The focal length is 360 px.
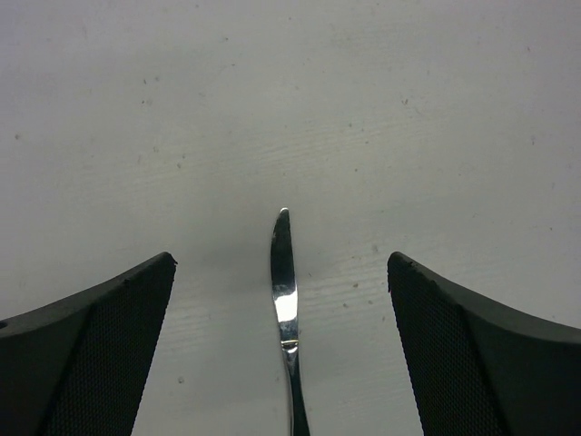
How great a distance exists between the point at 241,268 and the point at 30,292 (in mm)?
136

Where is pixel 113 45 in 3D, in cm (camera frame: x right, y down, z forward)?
(-11.9, -11.3, 22.6)

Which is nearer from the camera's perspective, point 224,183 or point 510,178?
point 224,183

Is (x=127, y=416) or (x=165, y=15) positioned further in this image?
(x=165, y=15)

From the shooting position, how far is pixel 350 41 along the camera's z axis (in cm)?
24.3

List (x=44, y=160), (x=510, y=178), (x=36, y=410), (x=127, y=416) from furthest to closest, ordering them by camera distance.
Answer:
(x=510, y=178) > (x=44, y=160) > (x=127, y=416) > (x=36, y=410)

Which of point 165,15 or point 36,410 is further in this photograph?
point 165,15

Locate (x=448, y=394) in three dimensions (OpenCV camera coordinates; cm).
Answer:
(3.9, 4.5, 9.1)

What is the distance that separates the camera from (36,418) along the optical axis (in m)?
0.070

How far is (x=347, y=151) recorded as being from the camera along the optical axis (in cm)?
24.4

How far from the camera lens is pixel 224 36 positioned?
234 millimetres

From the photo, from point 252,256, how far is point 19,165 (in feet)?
0.523

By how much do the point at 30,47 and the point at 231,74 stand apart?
0.413 ft

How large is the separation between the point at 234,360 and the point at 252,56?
20.5 centimetres

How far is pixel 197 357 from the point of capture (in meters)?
0.238

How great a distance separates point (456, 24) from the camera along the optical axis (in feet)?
0.820

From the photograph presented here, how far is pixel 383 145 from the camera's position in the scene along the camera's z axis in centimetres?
24.7

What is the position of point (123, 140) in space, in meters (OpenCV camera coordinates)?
(-0.112, -0.052, 0.229)

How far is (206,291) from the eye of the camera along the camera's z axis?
0.237 metres

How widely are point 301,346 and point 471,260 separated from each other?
137 mm

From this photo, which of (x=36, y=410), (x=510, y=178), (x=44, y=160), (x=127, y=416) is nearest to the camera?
(x=36, y=410)

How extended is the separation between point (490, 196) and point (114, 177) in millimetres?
262

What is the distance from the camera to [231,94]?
23.5 centimetres
